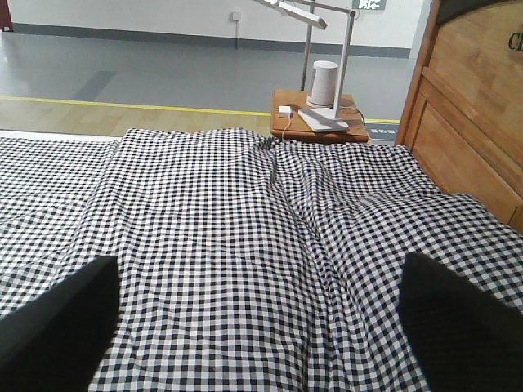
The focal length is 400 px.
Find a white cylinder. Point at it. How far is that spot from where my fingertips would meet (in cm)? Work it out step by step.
Where the fingertips would meet: at (261, 283), depth ~ 12.0 cm
White cylinder: at (322, 91), depth ~ 185.5 cm
Forward = object depth - fingertip depth = 185.5 - 12.0 = 173.5 cm
Right of the fingertips ~ 27.8 cm
Down from the fingertips ~ -44.8 cm
Straight-line distance = sqrt(forward**2 + right**2 + down**2) = sqrt(173.5**2 + 27.8**2 + (-44.8)**2) = 181.3 cm
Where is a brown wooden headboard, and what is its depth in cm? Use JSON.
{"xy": [462, 120], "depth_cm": 111.9}
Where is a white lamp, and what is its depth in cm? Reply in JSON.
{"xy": [322, 118], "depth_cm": 174.4}
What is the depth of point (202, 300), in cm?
75.9
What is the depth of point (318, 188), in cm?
116.4
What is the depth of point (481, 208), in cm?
88.6
